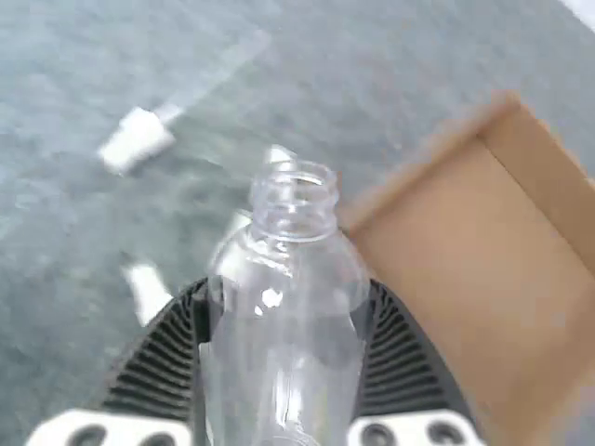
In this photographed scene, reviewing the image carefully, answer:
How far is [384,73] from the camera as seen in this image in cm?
38.8

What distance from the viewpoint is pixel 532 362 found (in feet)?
1.085

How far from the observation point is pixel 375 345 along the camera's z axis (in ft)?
0.341

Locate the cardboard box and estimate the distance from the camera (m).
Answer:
(483, 242), 0.352 m

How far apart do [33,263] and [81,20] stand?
201 mm

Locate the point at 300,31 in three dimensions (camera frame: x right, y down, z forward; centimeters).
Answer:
(-0.5, -17.6, 38.5)

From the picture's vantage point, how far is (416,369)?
3.72 inches

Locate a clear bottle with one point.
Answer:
(284, 265)

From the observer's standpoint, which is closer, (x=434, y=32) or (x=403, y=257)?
(x=403, y=257)

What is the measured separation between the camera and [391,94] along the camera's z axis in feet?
1.245

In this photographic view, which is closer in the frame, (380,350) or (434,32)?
(380,350)

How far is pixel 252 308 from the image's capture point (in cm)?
11.7

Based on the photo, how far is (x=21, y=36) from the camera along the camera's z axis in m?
0.327

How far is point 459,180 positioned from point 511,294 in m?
0.103

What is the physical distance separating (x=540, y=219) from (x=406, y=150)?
0.433 ft

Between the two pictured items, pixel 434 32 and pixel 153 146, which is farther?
pixel 434 32

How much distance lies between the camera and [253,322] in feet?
0.383

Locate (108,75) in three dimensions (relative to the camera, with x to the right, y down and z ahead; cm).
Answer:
(-15.4, -11.5, 32.8)

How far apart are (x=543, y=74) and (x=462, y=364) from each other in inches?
12.14
